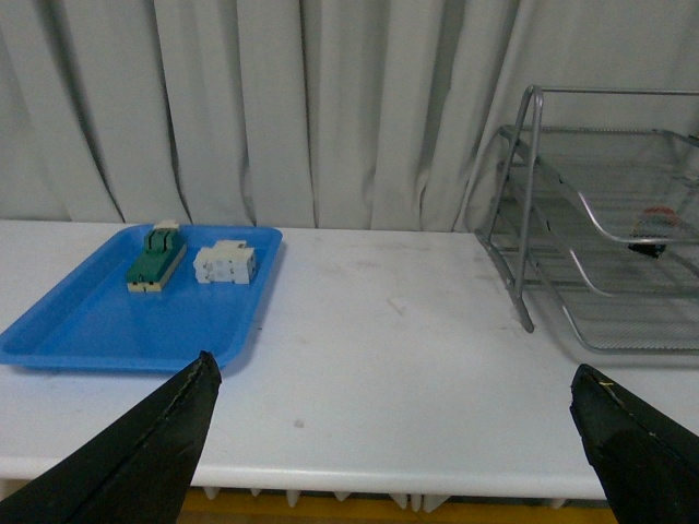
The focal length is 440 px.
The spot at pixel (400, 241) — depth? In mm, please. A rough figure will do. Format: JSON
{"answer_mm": 736}
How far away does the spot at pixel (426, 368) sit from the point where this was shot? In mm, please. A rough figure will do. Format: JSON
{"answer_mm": 475}
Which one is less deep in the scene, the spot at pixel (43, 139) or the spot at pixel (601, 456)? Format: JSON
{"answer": "spot at pixel (601, 456)"}
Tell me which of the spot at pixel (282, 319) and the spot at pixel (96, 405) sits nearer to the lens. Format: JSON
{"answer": "spot at pixel (96, 405)"}
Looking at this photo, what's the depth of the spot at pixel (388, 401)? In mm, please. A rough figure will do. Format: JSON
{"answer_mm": 435}
